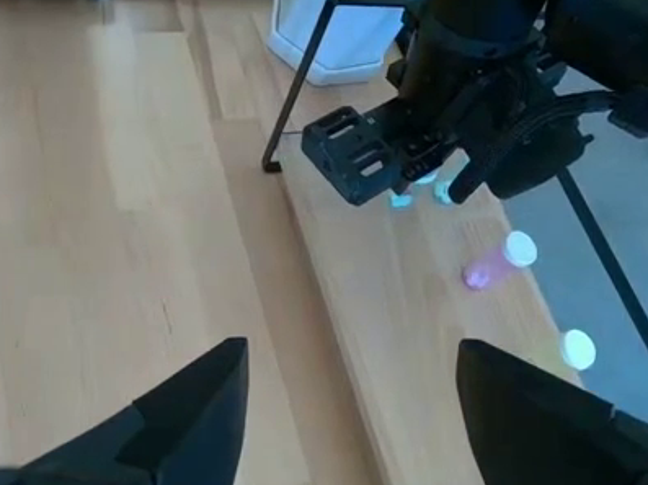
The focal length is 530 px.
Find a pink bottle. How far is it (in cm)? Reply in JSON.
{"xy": [514, 257], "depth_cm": 38.6}
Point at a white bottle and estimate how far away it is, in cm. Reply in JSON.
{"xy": [364, 26], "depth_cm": 47.5}
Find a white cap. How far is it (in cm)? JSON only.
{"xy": [575, 343], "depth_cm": 36.8}
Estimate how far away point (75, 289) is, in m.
0.386
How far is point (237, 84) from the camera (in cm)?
51.1
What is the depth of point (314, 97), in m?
0.531
